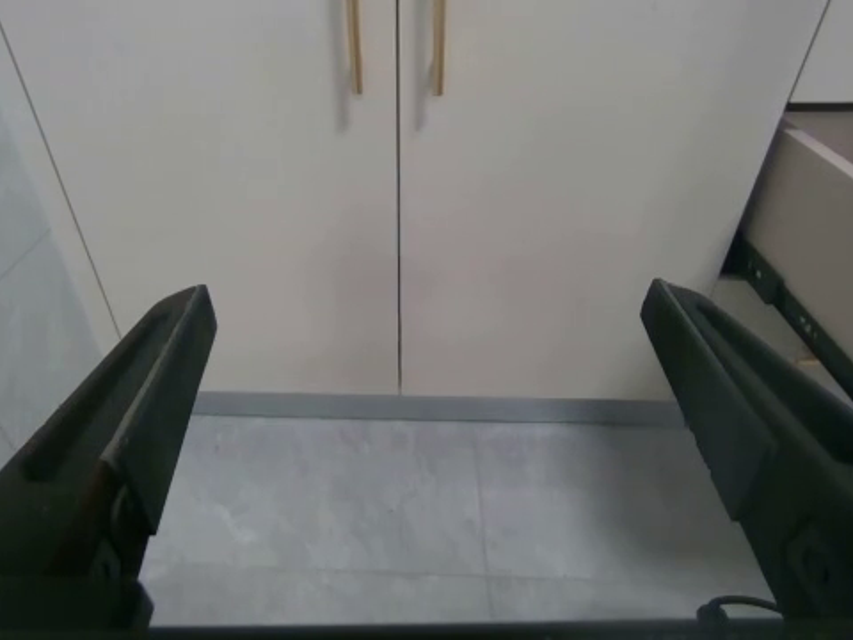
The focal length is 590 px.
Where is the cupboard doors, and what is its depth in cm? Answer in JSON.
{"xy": [391, 178], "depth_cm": 61.9}
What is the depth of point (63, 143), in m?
0.61
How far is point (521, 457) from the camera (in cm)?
87.7
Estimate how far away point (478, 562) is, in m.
0.77
